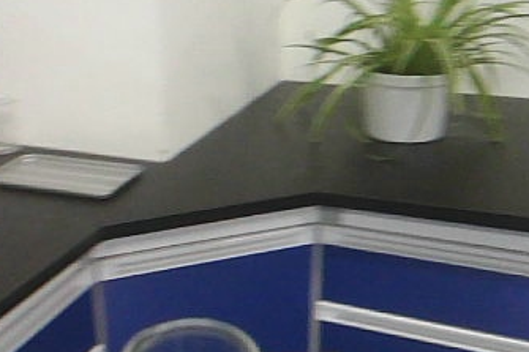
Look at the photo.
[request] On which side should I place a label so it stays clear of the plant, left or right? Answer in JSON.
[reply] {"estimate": "left"}
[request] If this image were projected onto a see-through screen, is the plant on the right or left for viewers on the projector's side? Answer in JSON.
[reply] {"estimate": "right"}
